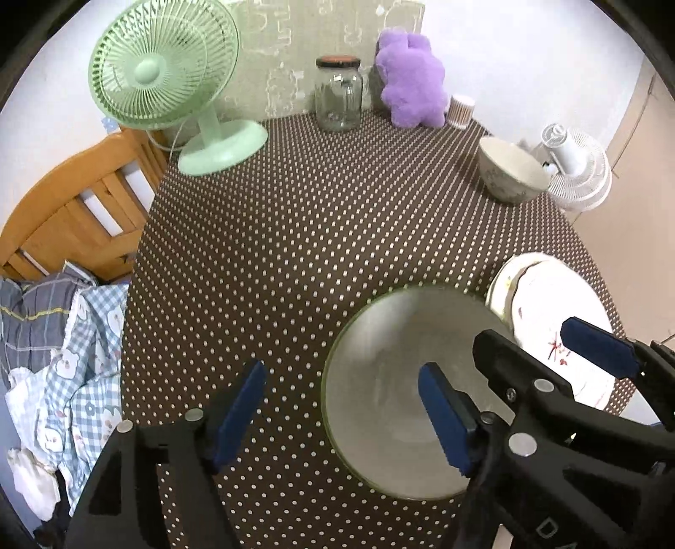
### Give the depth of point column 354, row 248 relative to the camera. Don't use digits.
Twenty-seven centimetres

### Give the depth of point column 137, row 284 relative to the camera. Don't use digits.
Twenty-five centimetres

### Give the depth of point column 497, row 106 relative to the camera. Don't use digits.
Forty-eight centimetres

